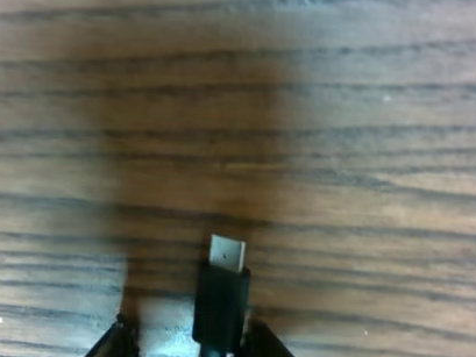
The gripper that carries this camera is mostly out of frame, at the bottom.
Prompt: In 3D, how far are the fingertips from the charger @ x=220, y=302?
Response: The separation between the fingertips and the charger @ x=220, y=302 measures 1.4 cm.

